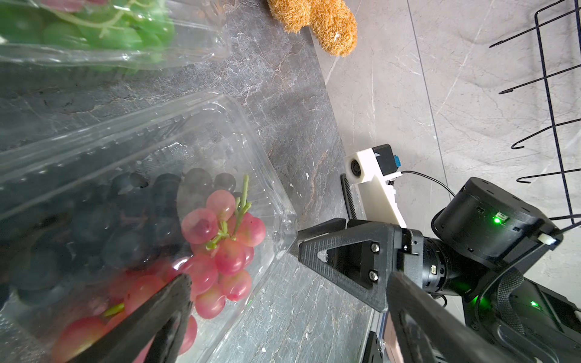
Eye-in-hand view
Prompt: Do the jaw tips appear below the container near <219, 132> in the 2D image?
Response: yes

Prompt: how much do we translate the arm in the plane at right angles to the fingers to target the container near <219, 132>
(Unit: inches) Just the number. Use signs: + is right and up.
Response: [-2.9, +1.1]

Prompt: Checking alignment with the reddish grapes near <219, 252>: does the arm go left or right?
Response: left

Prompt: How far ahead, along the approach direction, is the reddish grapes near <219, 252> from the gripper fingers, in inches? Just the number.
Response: 1.6

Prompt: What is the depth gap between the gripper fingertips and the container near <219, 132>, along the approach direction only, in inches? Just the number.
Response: 5.7

